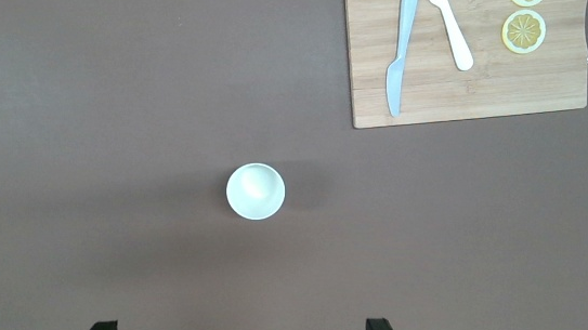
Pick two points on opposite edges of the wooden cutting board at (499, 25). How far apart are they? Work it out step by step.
Real size ≈ 32.8 cm
Opposite edges: (348, 40), (583, 18)
Apparent size = √((583 − 348)² + (40 − 18)²) = 236 px
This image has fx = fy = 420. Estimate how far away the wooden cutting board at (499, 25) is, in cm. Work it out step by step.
Depth = focal length × real size ÷ apparent size = 420 × 32.8 ÷ 236 = 58.4 cm
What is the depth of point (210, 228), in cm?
64.5
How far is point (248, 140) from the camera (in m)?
0.62
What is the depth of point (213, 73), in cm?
61.1
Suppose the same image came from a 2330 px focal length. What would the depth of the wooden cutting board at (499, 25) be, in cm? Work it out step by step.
Depth = focal length × real size ÷ apparent size = 2330 × 32.8 ÷ 236 = 323.8 cm
